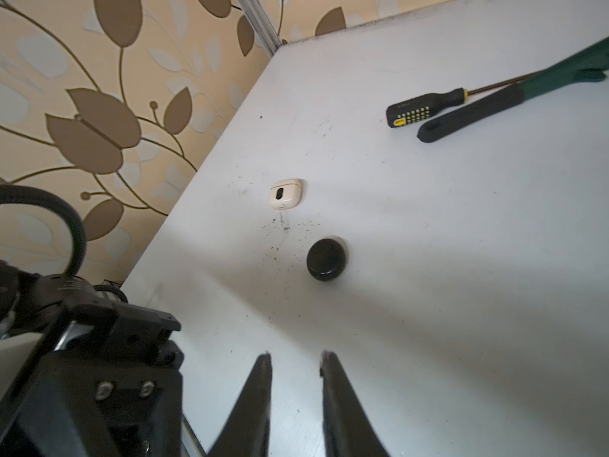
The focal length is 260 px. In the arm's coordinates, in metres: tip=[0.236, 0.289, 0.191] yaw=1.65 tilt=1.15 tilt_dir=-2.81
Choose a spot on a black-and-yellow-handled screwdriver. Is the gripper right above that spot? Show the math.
Black-and-yellow-handled screwdriver: at (424, 109)
Spot straight below the gripper: (396, 394)
Gap right in the picture ≈ 0.105 m
Gap up in the picture ≈ 0.284 m
Picture right, in the arm's axes = (cos(yaw), sin(yaw)) = (cos(1.65), sin(1.65)) = (-0.079, 0.997)
Picture up, in the arm's axes = (-sin(yaw), cos(yaw)) = (-0.997, -0.079)
Move = gap right · picture right + gap up · picture up = 0.105 · (-0.079, 0.997) + 0.284 · (-0.997, -0.079) = (-0.291, 0.082) m
Target = tip + move = (0.236, 0.289) + (-0.291, 0.082) = (-0.055, 0.371) m
Distance to move = √((-0.291)² + 0.082²) = 0.302 m
Lined up (within 0.02 m)? 0.302 ≥ 0.02, so no
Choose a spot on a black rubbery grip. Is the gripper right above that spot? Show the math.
Black rubbery grip: at (475, 116)
Spot straight below the gripper: (396, 394)
Gap right in the picture ≈ 0.149 m
Gap up in the picture ≈ 0.249 m
Picture right, in the arm's axes = (cos(yaw), sin(yaw)) = (cos(1.65), sin(1.65)) = (-0.079, 0.997)
Picture up, in the arm's axes = (-sin(yaw), cos(yaw)) = (-0.997, -0.079)
Move = gap right · picture right + gap up · picture up = 0.149 · (-0.079, 0.997) + 0.249 · (-0.997, -0.079) = (-0.260, 0.129) m
Target = tip + move = (0.236, 0.289) + (-0.260, 0.129) = (-0.024, 0.418) m
Distance to move = √((-0.260)² + 0.129²) = 0.290 m
Lined up (within 0.02 m)? 0.290 ≥ 0.02, so no
